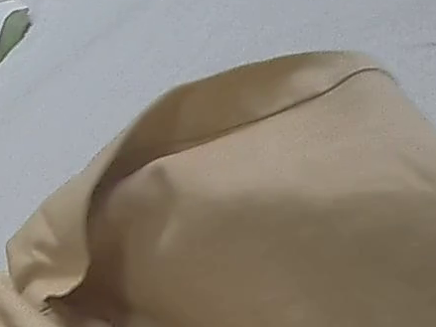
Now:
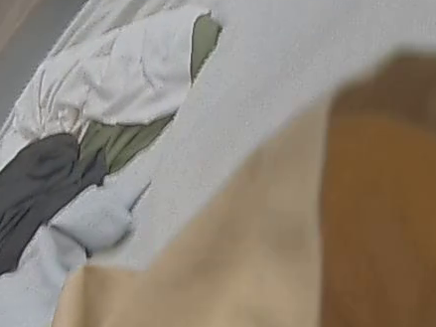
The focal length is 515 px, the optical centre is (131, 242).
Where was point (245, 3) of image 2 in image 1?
[56, 4]
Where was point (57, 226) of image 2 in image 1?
out of view
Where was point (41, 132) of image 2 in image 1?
out of view
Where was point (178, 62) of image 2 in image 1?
out of view
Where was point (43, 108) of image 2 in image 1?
out of view
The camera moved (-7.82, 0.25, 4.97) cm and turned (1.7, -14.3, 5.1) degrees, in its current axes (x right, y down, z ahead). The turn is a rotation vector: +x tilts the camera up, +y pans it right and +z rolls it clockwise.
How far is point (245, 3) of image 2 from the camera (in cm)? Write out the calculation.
In image 1: (56, 4)
Lens distortion: too large to triangulate
Estimated depth: about 44.1 cm
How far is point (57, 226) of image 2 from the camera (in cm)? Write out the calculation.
In image 1: out of view, so can't triangulate
Estimated depth: about 38.9 cm
